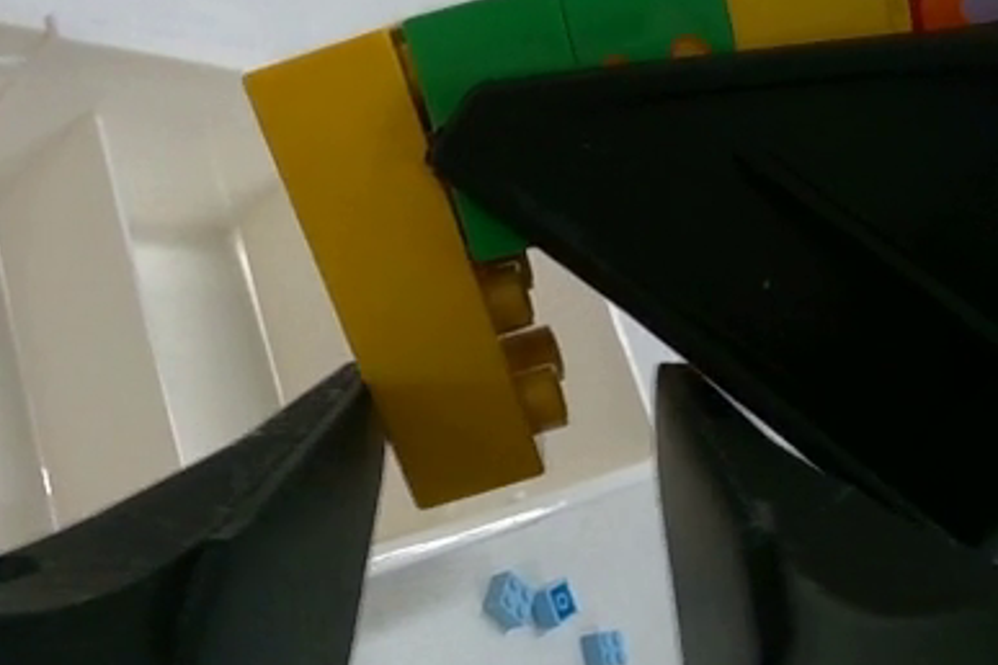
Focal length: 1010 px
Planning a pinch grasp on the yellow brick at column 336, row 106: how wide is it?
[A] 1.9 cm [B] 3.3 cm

[A]

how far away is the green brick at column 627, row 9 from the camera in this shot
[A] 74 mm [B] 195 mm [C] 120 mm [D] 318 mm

[C]

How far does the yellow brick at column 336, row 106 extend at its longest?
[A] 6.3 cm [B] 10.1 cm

[A]

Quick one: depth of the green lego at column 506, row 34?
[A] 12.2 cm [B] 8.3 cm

[A]

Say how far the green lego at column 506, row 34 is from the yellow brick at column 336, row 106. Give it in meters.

0.023 m

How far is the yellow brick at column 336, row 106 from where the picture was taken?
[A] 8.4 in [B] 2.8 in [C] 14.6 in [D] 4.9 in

[D]

